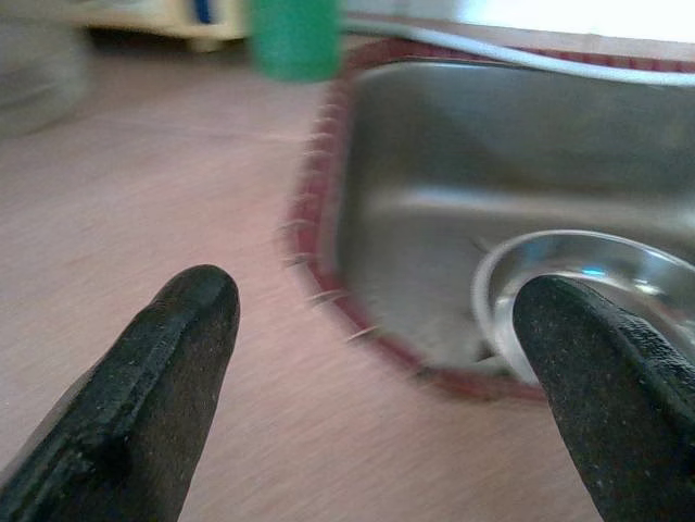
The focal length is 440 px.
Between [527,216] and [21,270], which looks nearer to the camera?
[21,270]

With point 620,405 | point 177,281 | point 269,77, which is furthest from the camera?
point 269,77

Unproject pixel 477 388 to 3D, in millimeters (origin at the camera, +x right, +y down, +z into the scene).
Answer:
(39, 38, 131)

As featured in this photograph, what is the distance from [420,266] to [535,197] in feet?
0.537

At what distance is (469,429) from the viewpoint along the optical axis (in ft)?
0.402

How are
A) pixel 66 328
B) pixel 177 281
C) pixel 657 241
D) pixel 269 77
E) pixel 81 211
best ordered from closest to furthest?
pixel 177 281 < pixel 66 328 < pixel 81 211 < pixel 269 77 < pixel 657 241

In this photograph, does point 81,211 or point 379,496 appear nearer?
point 379,496

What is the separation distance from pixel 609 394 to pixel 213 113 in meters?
0.255

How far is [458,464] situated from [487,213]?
371 millimetres

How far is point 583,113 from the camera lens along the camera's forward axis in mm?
396

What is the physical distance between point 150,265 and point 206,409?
101mm

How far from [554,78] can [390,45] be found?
14.7 centimetres

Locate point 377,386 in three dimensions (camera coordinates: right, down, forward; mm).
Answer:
(9, 37, 132)

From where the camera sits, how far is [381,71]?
364 millimetres

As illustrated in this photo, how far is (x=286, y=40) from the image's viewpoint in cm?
28.0

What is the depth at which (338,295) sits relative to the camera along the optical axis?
0.521 ft

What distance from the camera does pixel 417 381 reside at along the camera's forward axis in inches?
5.24

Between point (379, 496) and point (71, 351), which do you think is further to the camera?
point (71, 351)

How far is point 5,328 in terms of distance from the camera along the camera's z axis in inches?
5.58

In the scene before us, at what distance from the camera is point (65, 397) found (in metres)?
0.061

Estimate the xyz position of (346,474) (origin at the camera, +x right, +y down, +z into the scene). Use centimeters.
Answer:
(0.0, 5.5, 11.3)

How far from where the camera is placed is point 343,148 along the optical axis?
264 millimetres
